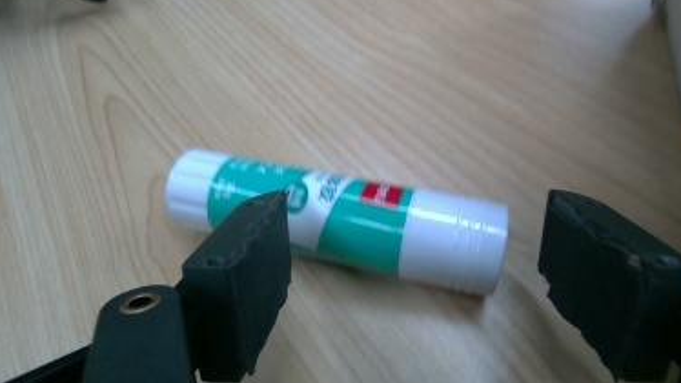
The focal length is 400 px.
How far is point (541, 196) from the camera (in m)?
0.134
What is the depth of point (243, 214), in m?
0.082
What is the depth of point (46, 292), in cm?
12.2
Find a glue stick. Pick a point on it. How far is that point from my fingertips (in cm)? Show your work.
Where the fingertips would meet: pixel (414, 223), depth: about 11.2 cm
Glue stick: pixel (419, 234), depth: about 10.1 cm
Forward = object depth - fingertip depth = 10.1 - 11.2 = -1.1 cm
Right of the fingertips: about 0.1 cm
Down from the fingertips: about 0.2 cm
Distance = sqrt(forward^2 + right^2 + down^2) = sqrt((-1.1)^2 + 0.1^2 + 0.2^2) = 1.1 cm
